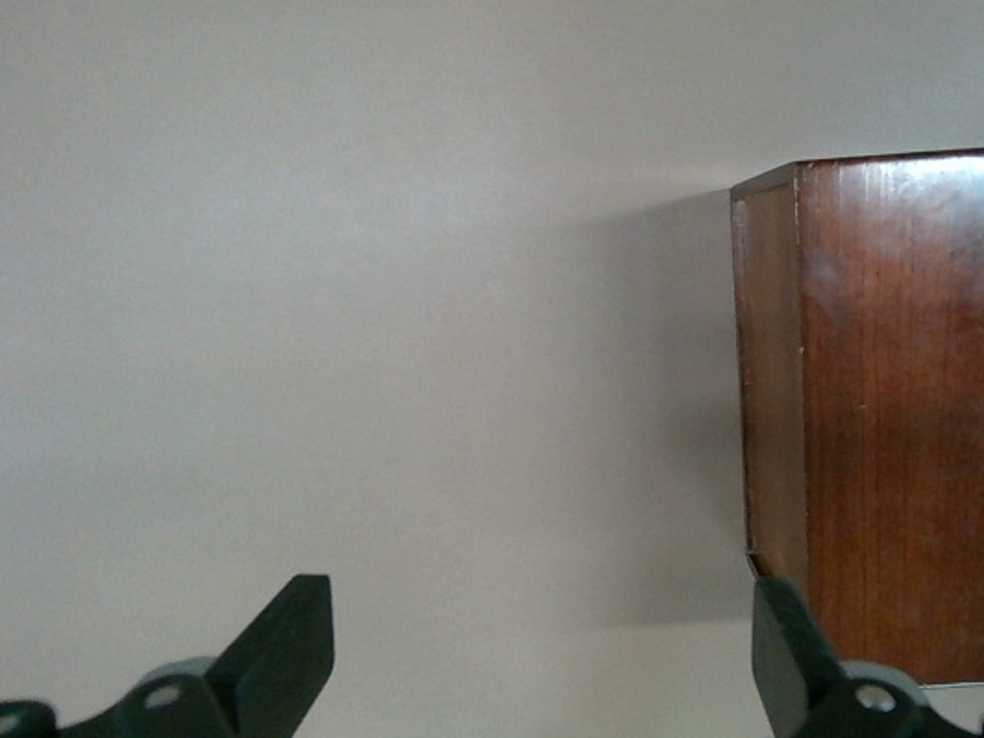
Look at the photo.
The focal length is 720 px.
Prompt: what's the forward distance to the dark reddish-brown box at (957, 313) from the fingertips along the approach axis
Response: 274 mm

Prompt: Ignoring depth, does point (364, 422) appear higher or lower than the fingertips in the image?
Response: higher

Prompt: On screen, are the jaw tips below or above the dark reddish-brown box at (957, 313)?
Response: below

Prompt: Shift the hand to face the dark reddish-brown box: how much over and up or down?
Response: 234 mm to the right; 57 mm up

